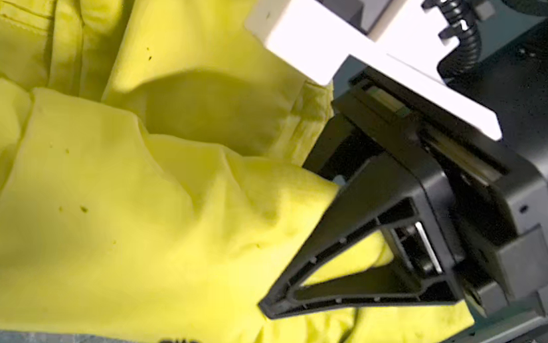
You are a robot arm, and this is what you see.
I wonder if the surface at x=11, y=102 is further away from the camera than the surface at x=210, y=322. No
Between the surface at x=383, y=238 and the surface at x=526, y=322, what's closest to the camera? The surface at x=383, y=238
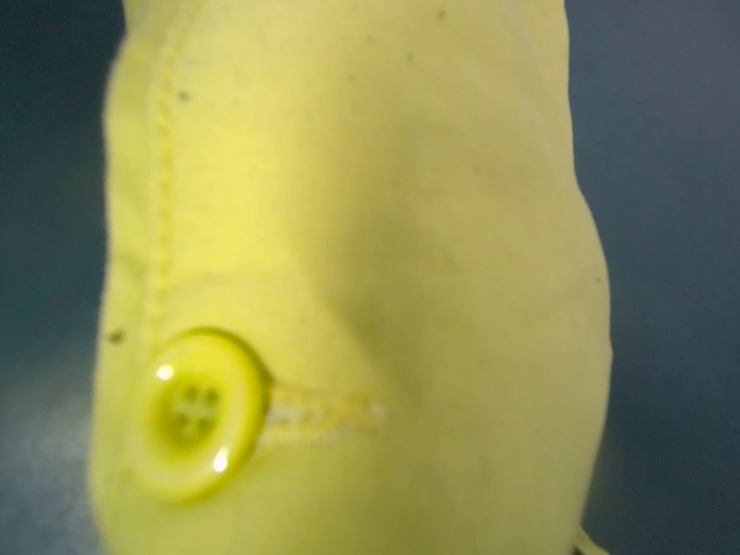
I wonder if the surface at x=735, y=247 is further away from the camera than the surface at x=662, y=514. Yes
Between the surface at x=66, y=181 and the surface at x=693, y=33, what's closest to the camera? The surface at x=66, y=181
